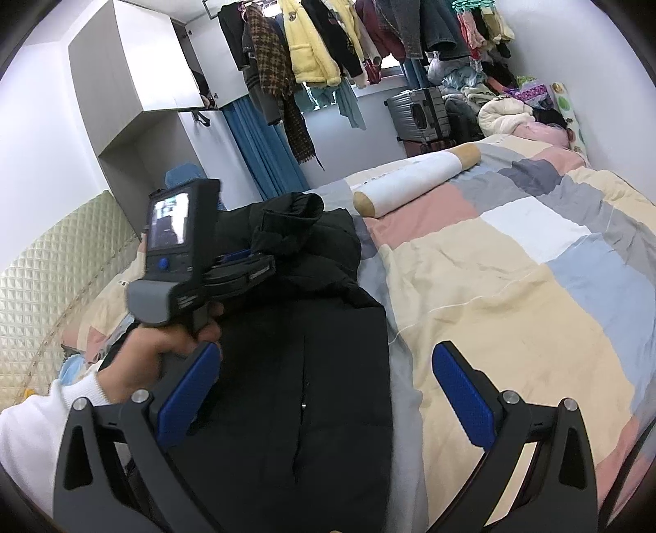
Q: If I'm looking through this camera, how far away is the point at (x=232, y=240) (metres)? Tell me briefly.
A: From where the picture was taken, the point at (x=232, y=240) is about 0.345 m away.
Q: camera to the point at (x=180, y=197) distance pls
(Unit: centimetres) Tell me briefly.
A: The distance between the lens and the point at (x=180, y=197) is 19.3 cm.
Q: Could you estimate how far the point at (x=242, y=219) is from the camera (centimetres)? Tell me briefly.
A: Along the camera's viewing axis, the point at (x=242, y=219) is 35.8 cm out.
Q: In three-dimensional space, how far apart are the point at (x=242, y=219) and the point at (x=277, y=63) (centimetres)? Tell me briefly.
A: Going straight from the point at (x=242, y=219) to the point at (x=277, y=63) covers 109.6 cm.
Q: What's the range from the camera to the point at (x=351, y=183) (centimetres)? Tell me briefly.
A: Measured from the camera, the point at (x=351, y=183) is 81.5 cm away.
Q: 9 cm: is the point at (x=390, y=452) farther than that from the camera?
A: yes
